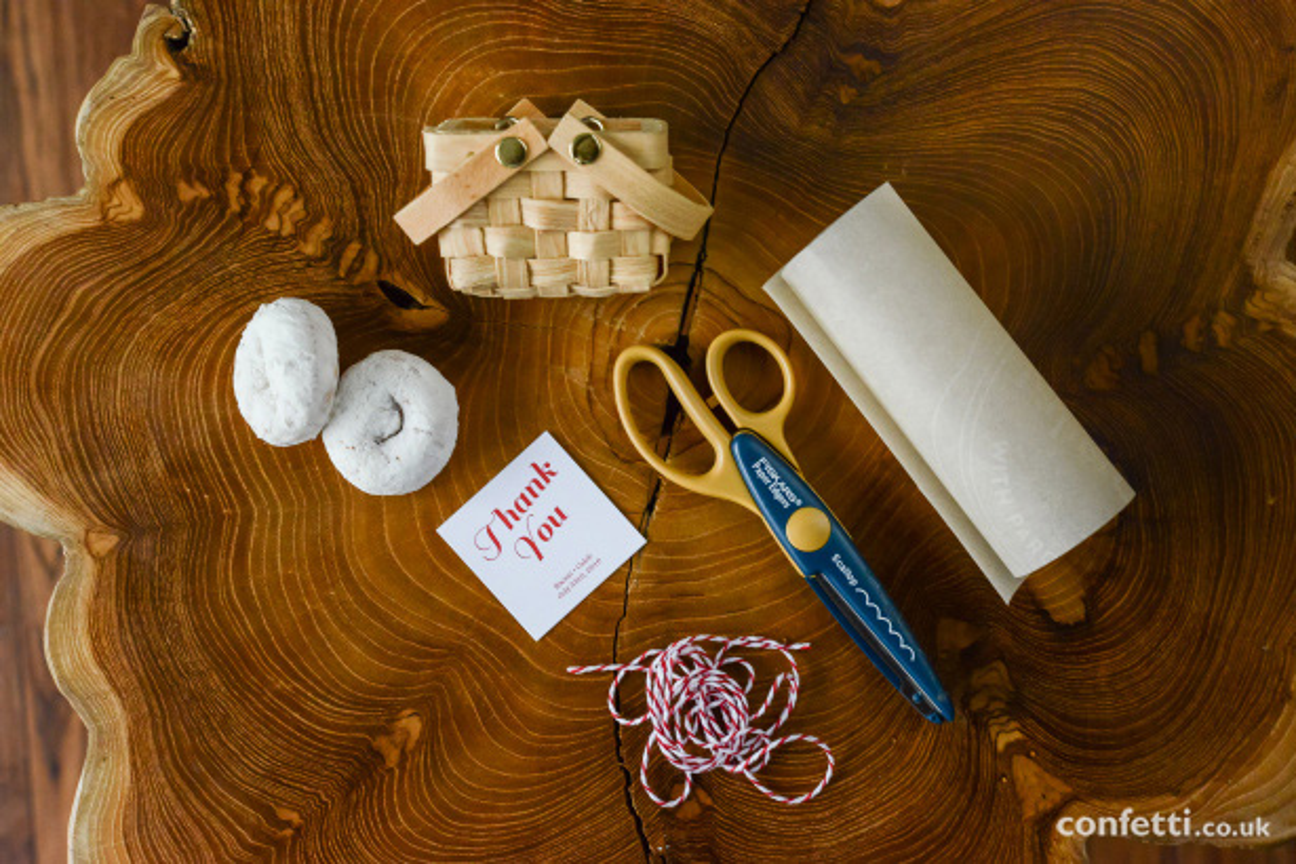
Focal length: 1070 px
Question: How much jaw opening does the roll of parchment paper at 947,390 require? Measure in cm. Use a full sentence.
Answer: The true width of the roll of parchment paper at 947,390 is 5cm.

Question: At what distance from the camera does the baker's twine at 711,711 appear? Measure in cm. Use a full sentence.
Answer: Judging by eye, the baker's twine at 711,711 is 38cm from the camera.

Question: What would a ruler say the wicker basket at 553,203 is, lengthwise? Measure in cm. Use a full sentence.
Answer: Judging from the image, the wicker basket at 553,203 is about 10cm long.

Question: Teleop here, how wide is the white card at 540,536 so I can set the jaws? Measure in cm. Use a full sentence.
Answer: A grasp on the white card at 540,536 requires a jaw opening of about 5cm.

Question: How much does the baker's twine at 711,711 measure along its longest side? Measure in cm. Use a full sentence.
Answer: Tip to tip, the baker's twine at 711,711 measures about 10cm.

